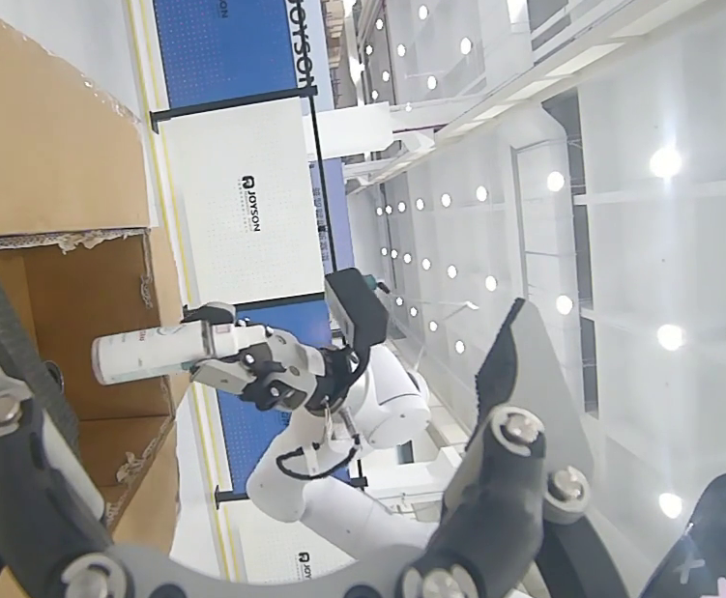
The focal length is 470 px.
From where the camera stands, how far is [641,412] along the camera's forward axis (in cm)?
508.4

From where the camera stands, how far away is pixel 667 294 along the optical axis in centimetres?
467.6

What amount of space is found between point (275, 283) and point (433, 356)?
4.931 meters

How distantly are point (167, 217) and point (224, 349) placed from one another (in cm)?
297.9

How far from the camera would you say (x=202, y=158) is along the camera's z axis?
2982 mm

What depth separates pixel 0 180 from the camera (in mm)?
210

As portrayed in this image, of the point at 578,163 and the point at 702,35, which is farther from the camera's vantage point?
the point at 578,163

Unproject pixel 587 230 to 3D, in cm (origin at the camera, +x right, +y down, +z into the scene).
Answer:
(238.2, -74.2, 540.7)

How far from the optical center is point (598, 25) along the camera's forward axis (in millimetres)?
4251

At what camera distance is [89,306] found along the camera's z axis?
0.491 m

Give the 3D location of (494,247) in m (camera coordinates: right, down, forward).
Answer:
(1.737, -0.691, 6.593)

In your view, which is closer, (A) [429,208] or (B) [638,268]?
(B) [638,268]

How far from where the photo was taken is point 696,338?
4512 mm

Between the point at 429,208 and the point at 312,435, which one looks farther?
the point at 429,208

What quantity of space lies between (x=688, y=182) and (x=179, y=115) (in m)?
4.240

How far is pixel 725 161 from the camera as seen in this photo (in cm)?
407.8

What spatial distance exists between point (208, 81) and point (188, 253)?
46.05 inches

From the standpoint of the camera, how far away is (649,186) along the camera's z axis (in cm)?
465.0

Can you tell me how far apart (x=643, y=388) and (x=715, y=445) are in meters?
0.757

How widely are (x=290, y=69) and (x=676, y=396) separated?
4.484 metres

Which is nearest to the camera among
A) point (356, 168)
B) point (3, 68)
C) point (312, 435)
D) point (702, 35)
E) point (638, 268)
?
point (3, 68)

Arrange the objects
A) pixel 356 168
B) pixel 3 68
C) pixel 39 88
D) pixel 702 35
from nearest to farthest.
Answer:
pixel 3 68 < pixel 39 88 < pixel 702 35 < pixel 356 168

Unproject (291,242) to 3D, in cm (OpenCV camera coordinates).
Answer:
(-48.4, -38.2, 313.9)
